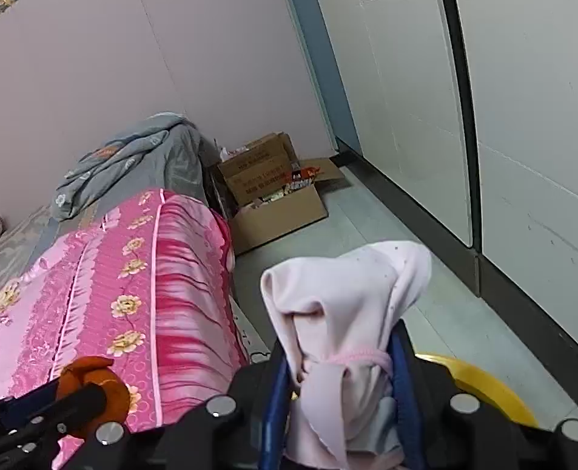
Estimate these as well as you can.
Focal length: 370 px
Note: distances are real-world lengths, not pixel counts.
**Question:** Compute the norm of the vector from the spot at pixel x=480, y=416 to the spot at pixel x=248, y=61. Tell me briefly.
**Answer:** I'd say 173.7 centimetres.

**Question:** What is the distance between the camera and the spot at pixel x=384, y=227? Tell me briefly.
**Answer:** Roughly 140.7 centimetres.

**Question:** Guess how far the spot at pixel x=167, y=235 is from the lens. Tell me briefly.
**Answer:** Its depth is about 67.5 centimetres.

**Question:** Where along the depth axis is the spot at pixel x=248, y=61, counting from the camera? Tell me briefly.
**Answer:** 157.3 centimetres.

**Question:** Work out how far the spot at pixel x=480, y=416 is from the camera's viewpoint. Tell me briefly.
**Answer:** It's about 6.7 centimetres away.

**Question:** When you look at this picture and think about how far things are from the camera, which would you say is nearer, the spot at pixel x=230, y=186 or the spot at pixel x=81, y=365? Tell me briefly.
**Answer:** I'd say the spot at pixel x=81, y=365.

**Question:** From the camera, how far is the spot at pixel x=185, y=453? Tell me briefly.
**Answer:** Looks like 6.5 centimetres.

